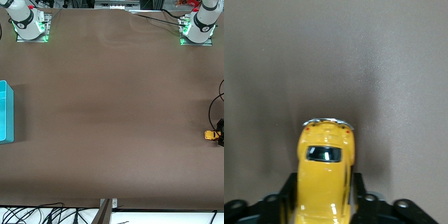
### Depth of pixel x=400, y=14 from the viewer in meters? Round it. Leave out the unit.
0.14

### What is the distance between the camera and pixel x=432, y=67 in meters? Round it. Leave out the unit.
0.14

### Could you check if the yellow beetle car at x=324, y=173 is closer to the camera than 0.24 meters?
Yes.

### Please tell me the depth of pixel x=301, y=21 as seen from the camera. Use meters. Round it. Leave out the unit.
0.14

